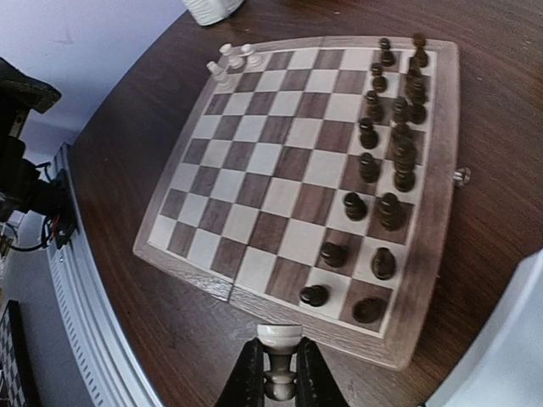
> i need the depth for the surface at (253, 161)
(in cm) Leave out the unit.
25.8
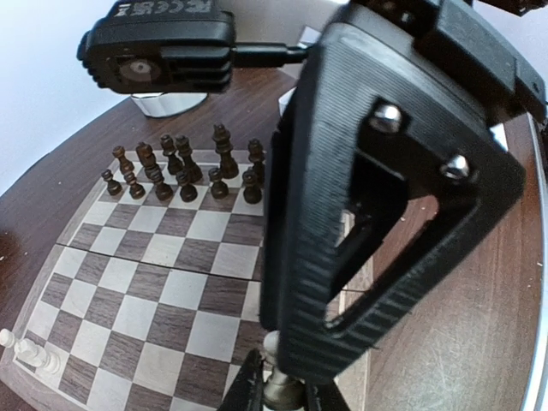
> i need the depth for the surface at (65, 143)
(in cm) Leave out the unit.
41.3
